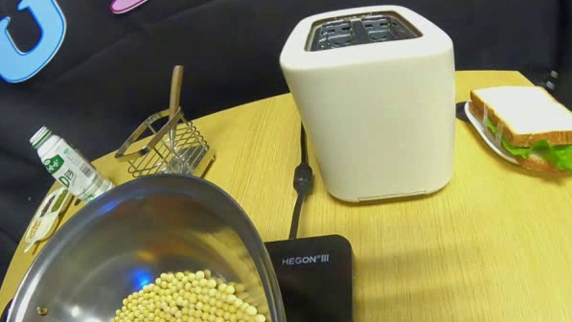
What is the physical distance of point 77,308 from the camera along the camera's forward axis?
0.639 ft

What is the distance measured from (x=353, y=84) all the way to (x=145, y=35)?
0.590 m

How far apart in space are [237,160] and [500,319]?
0.367 meters

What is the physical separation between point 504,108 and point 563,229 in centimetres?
14.9

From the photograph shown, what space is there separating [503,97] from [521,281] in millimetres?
225

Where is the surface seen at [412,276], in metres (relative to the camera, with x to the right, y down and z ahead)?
(0.096, 0.096, 0.202)

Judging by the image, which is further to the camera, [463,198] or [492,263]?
[463,198]

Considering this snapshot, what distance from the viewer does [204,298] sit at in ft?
0.604

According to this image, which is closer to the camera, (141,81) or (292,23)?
(292,23)

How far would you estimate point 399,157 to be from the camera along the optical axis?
0.228m

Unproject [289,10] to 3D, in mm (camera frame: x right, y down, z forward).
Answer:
(-4, -347, 542)

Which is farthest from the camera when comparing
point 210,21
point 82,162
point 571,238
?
point 210,21

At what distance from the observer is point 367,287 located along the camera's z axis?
20.9 cm

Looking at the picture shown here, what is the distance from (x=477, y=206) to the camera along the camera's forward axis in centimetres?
23.1

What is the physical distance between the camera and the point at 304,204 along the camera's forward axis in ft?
1.009

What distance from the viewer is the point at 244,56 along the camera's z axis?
619mm

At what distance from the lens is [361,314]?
190mm
